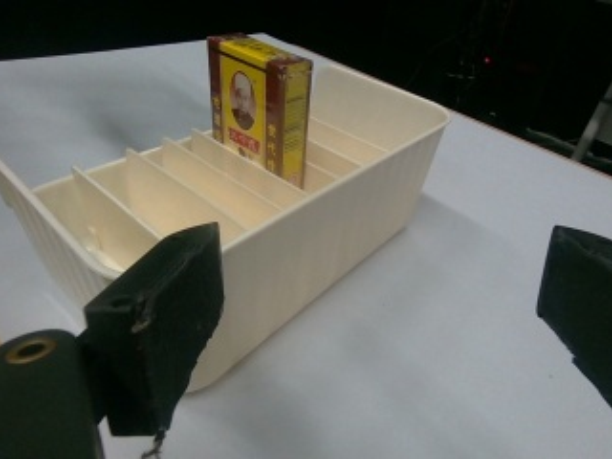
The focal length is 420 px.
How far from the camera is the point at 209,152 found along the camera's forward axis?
282 millimetres

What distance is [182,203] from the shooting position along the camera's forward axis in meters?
0.24

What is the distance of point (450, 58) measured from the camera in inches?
72.47

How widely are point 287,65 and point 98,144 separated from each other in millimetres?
238

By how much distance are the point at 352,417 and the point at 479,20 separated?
1.94 metres

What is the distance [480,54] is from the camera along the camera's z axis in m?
1.81

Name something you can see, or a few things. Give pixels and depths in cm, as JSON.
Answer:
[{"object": "box", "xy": [262, 106], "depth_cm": 23.5}]

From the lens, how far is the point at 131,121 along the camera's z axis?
0.42 metres

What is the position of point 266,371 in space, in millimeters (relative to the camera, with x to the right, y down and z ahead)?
(-20, 74, 217)

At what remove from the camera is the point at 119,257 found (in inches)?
9.77

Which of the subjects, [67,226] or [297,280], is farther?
[67,226]

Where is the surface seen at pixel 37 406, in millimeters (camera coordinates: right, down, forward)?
(-31, 21, 51)

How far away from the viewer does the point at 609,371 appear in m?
0.07

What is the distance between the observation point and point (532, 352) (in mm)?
237

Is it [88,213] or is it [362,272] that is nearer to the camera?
[88,213]

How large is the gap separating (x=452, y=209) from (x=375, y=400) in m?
0.20

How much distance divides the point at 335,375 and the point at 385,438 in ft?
0.13

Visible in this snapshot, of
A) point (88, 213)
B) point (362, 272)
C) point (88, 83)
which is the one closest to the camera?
point (88, 213)
